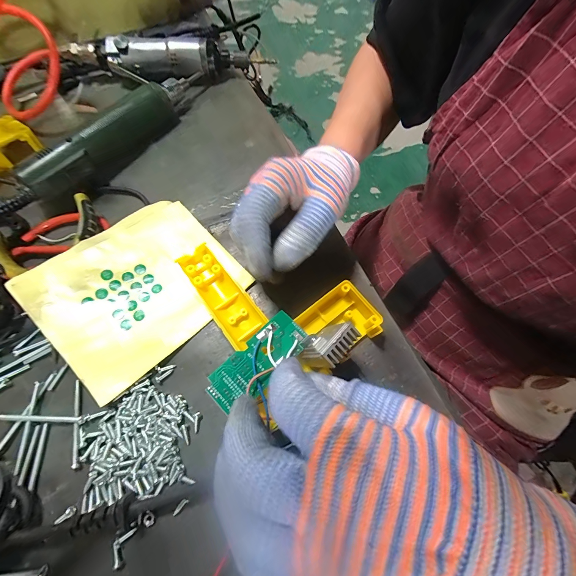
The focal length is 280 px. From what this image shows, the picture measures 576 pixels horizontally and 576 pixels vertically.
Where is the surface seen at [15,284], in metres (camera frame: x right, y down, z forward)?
(-0.216, -0.003, 0.218)

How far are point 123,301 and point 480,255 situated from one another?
0.968 feet

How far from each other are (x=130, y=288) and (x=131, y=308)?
18mm

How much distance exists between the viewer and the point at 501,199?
0.18m

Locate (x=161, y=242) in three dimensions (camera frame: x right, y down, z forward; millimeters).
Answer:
(-119, -43, 260)

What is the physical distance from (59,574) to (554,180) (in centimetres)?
38.4

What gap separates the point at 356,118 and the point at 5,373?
37.5 centimetres

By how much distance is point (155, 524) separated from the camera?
18.5cm

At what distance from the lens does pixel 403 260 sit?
1.038 feet

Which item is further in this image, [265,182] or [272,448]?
[265,182]

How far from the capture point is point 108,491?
0.625ft

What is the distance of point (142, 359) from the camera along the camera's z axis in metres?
0.22

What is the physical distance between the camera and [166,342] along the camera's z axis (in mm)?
229

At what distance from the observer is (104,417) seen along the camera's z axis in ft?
0.69

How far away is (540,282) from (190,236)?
280 mm

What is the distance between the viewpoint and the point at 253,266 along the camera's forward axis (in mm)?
190

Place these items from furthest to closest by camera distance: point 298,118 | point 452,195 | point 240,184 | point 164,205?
point 298,118, point 240,184, point 164,205, point 452,195

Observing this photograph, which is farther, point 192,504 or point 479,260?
point 479,260

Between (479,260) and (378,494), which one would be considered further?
(479,260)

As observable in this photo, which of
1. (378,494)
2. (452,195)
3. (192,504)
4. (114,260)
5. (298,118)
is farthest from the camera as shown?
(298,118)

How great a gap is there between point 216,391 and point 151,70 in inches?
16.74

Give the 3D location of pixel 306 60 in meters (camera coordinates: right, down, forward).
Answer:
(0.114, -1.415, 1.709)

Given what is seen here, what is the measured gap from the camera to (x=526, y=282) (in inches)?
7.58
